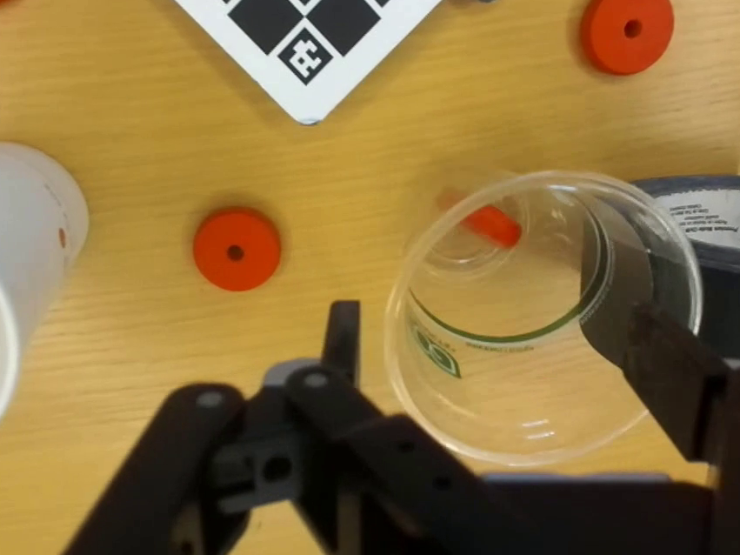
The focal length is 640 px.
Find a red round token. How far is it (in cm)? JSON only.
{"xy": [630, 12], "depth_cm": 25.5}
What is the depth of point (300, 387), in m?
0.117
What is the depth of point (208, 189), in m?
0.270
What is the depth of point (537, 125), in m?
0.276
